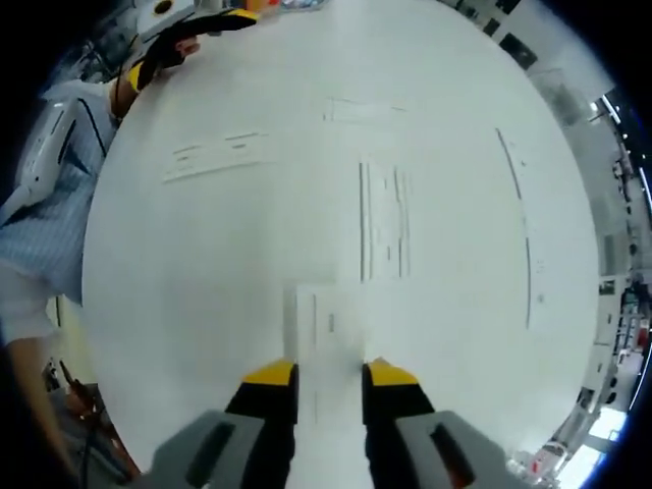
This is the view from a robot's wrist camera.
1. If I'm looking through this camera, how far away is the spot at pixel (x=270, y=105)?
17.0 centimetres.
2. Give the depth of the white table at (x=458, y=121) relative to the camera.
19.7 centimetres.
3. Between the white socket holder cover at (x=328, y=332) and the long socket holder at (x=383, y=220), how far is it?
9.8 centimetres.
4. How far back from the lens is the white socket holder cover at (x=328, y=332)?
12.4 centimetres.
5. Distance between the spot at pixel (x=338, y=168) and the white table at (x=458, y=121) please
19.3 centimetres.
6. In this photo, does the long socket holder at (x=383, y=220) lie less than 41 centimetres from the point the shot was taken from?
Yep.
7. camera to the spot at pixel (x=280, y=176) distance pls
16.4 centimetres.
